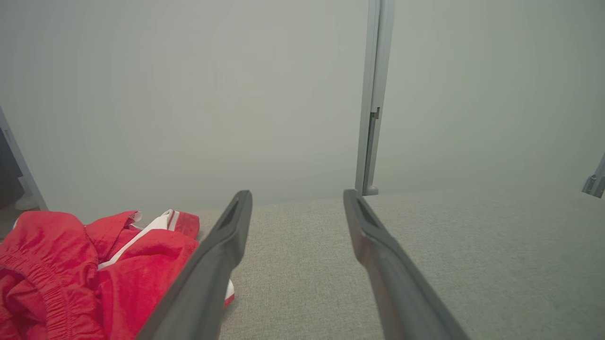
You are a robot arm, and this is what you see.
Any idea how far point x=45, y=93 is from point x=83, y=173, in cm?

21.3

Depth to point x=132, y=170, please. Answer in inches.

24.9

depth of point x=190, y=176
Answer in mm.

665

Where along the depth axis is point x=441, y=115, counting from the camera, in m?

0.703

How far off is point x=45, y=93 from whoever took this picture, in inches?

20.8

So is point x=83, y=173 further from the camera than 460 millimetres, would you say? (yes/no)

Yes

